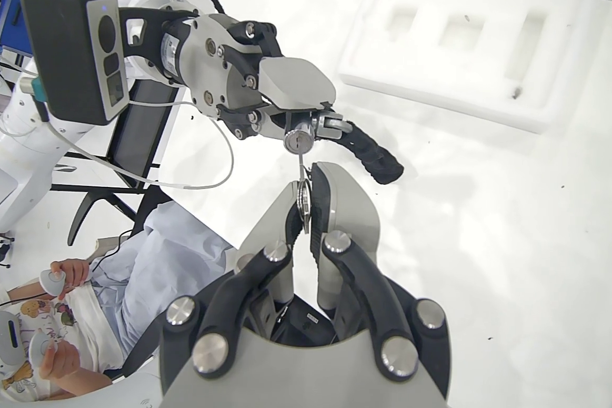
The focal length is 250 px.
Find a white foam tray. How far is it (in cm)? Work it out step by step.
Location: (484, 39)
Edges: (362, 2), (576, 57)
Span in the image = √((576 − 362)² + (57 − 2)²) = 221 px
Real span ≈ 31.3 cm
Depth = focal length × real span ÷ span in the image = 250 × 31.3 ÷ 221 = 35.4 cm
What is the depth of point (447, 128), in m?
0.377
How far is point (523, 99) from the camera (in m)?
0.308
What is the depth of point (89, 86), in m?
0.127
